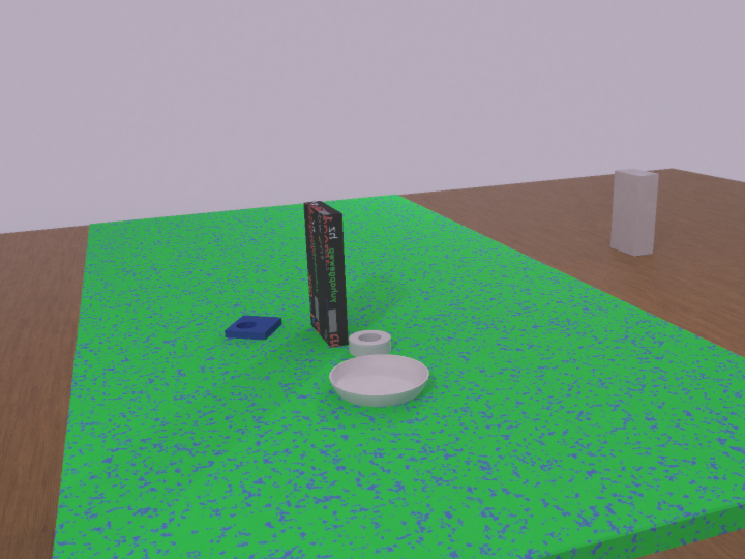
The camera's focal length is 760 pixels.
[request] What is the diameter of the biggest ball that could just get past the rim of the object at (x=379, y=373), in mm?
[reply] 118
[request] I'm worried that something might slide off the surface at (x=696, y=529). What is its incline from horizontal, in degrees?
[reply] 90
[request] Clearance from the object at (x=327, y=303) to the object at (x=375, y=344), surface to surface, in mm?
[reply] 9
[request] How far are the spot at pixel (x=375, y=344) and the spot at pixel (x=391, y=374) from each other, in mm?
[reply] 72
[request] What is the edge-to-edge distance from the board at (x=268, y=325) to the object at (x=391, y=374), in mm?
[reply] 179
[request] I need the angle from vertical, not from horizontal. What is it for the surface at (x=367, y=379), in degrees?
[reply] 90
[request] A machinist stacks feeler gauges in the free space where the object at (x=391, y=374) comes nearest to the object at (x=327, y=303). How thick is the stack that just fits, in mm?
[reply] 89
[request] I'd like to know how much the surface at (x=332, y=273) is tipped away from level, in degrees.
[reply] 90
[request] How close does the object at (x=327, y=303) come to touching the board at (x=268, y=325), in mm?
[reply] 46
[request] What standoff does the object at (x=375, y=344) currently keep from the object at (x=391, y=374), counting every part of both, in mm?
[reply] 34
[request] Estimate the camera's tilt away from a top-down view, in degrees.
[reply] 73
